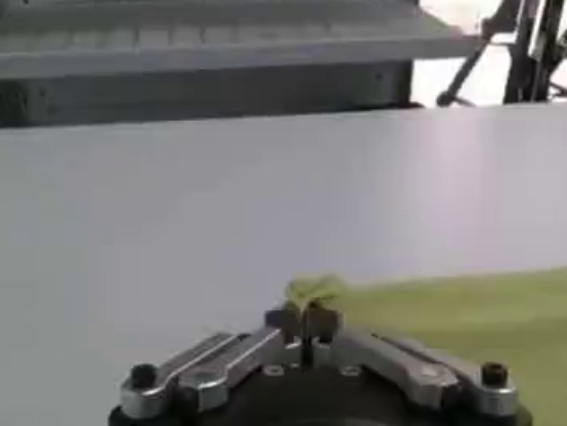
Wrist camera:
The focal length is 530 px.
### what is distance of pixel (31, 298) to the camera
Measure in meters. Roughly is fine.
approx. 0.24 m

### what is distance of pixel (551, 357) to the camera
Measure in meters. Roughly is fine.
approx. 0.22 m

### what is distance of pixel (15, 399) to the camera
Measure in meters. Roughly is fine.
approx. 0.19 m

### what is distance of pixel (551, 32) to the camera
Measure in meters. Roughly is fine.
approx. 1.07 m

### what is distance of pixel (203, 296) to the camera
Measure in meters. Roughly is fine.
approx. 0.24 m

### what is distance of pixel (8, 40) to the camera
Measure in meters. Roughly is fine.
approx. 0.89 m

